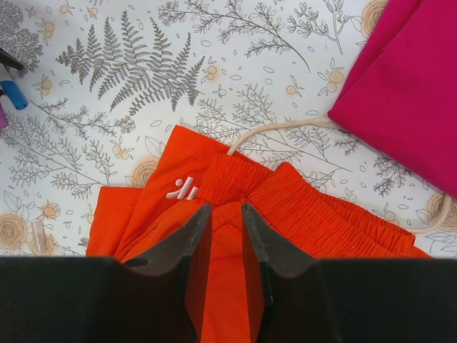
Suppose you trimmed away the left half of the picture. Would most of the magenta cloth @ x=395, y=103 remain? yes
To approach the blue-capped marker @ x=11, y=91, should a gripper at the image's centre head right or left in the picture? left
If the photo were mistakenly rotated 180 degrees and then flipped left-to-right, which side of centre would the magenta cloth @ x=395, y=103 be on, left or right? right
